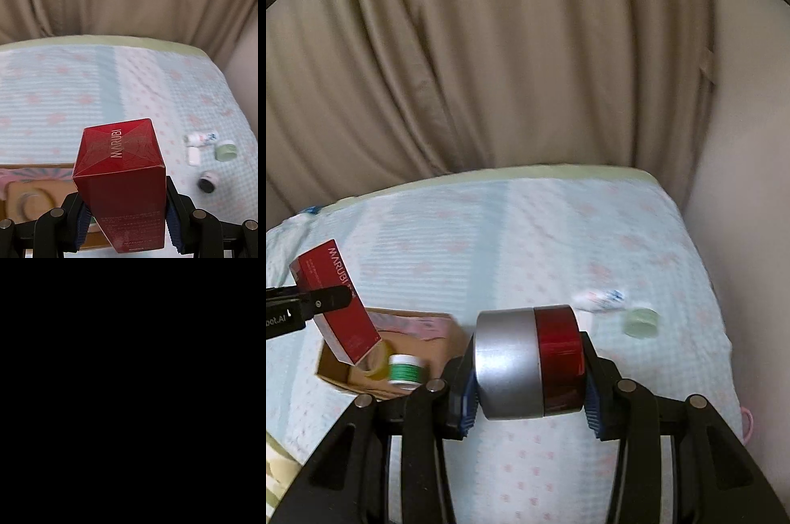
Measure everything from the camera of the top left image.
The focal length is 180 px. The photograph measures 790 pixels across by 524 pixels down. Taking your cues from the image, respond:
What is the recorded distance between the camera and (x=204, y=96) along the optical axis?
25.99 inches

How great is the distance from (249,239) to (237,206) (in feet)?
1.72

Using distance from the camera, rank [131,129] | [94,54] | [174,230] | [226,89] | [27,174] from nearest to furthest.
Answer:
1. [174,230]
2. [131,129]
3. [27,174]
4. [94,54]
5. [226,89]

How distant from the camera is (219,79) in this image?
747mm

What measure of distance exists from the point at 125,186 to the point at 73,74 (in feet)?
1.92

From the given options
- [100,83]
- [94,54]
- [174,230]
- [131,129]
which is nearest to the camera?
[174,230]

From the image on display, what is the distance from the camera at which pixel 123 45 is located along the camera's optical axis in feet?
2.34

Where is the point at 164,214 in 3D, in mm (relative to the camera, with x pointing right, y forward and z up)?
(21, 95, -50)

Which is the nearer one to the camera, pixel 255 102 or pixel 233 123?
pixel 233 123

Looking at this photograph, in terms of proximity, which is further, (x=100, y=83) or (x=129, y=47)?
(x=129, y=47)

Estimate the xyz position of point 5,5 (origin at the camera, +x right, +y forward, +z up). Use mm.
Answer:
(-521, 487, 529)

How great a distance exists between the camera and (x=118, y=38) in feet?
2.42

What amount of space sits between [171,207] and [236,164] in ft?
1.85

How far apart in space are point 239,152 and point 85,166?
62.4 centimetres

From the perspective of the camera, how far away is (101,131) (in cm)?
10.6

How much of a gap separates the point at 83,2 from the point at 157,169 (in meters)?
0.80

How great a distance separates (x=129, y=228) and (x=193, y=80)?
0.70 metres

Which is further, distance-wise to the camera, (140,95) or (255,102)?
(255,102)

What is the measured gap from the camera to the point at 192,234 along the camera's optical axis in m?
0.06

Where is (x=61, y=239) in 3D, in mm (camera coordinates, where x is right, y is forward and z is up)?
(-28, 61, -46)

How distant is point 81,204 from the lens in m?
0.09

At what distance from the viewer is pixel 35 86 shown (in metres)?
0.54

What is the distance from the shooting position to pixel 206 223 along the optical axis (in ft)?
0.21
